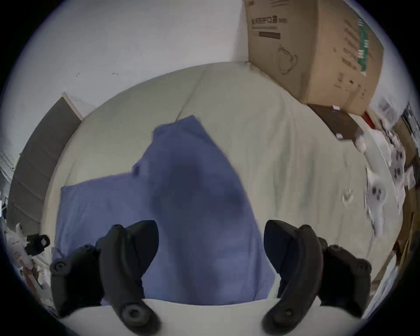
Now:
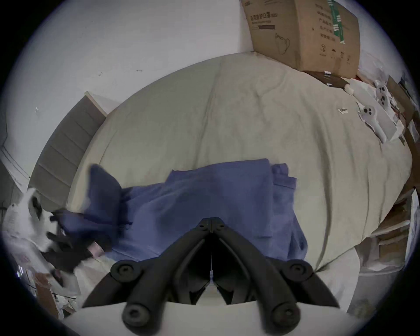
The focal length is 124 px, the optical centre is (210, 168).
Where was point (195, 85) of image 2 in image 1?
[156, 116]
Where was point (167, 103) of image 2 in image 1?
[118, 143]
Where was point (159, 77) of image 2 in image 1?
[136, 82]
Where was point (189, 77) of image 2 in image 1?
[157, 95]
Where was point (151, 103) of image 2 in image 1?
[108, 131]
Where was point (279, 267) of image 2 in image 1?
on the gripper
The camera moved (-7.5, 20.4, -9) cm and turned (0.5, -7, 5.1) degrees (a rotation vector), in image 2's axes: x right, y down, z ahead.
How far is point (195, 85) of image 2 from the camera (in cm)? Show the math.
Match in image 1: (156, 116)
Lens distortion: too large to triangulate
Estimated depth ~ 44.0 cm
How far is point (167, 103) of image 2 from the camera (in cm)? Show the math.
Match in image 1: (118, 143)
Lens distortion: too large to triangulate
Estimated depth ~ 42.5 cm
